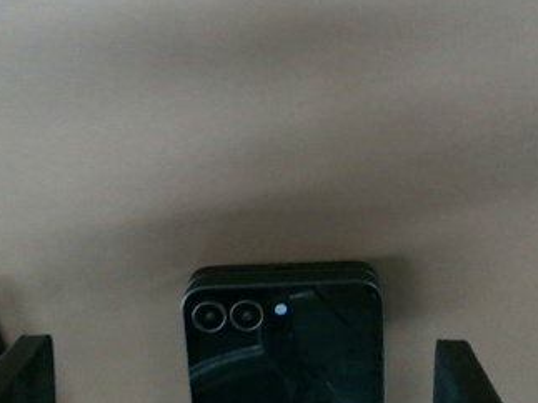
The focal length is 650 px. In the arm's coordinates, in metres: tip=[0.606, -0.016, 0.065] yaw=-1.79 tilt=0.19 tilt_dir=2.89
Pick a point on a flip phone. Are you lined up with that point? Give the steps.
Flip phone: at (287, 373)
Spot straight below the gripper: (259, 225)
Error right in the image ≈ 0.008 m
Error up in the image ≈ -0.051 m
Image right, in the arm's axes = (cos(yaw), sin(yaw)) = (cos(-1.79), sin(-1.79)) = (-0.217, -0.976)
Image up, in the arm's axes = (-sin(yaw), cos(yaw)) = (0.976, -0.217)
Move = error right * image right + error up * image up = 0.008 * (-0.217, -0.976) + (-0.051) * (0.976, -0.217) = (-0.052, 0.003) m
New position = tip + move = (0.606, -0.016) + (-0.052, 0.003) = (0.554, -0.013) m
Length of the move = sqrt((-0.052)^2 + 0.003^2) = 0.052 m
Lined up (within 0.02 m)? 0.052 >= 0.02, so no
